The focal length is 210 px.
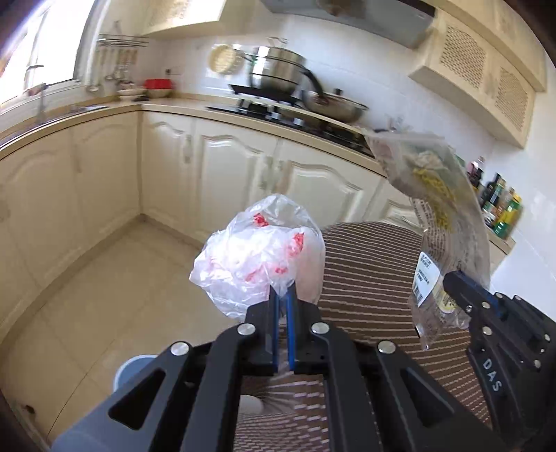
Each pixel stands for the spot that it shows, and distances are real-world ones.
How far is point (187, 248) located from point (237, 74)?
3.903ft

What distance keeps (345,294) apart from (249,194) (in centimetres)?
73.1

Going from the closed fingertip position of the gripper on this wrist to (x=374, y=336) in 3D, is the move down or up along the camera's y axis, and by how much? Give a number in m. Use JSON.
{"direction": "down", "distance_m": 0.087}

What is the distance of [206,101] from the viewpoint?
1116 mm

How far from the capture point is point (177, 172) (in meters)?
0.974

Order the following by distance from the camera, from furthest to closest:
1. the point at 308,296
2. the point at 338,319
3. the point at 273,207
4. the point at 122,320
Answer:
the point at 122,320
the point at 338,319
the point at 273,207
the point at 308,296

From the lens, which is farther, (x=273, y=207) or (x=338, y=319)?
(x=338, y=319)

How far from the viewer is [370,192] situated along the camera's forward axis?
0.740 metres

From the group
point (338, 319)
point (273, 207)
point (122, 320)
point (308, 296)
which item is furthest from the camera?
point (122, 320)

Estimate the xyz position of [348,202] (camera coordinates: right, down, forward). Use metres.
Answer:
(0.264, -0.118, 0.790)

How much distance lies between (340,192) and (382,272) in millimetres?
521

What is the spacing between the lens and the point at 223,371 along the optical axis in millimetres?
56

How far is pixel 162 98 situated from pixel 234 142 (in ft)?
3.155

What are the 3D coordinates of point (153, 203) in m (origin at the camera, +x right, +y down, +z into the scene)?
(-0.782, -0.178, 1.148)

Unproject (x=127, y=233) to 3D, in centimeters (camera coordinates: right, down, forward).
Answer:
(-99.6, 0.5, 113.3)

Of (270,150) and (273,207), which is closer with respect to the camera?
(273,207)

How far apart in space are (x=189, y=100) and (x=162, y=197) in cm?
63.3

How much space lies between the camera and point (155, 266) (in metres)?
1.024

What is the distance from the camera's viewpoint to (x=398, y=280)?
0.307m

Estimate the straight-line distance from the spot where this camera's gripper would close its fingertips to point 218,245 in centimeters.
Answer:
5.3

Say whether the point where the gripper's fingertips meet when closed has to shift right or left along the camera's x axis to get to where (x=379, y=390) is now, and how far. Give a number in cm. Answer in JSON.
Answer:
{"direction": "right", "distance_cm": 3.5}

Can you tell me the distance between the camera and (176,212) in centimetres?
111.4

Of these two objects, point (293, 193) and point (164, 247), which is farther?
point (164, 247)

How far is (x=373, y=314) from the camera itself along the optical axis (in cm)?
23.9

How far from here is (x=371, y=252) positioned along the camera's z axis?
1.162 ft

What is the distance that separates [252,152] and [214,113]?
23.8 centimetres

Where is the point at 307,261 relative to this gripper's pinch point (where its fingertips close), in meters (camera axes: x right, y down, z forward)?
(0.017, -0.016, 0.003)
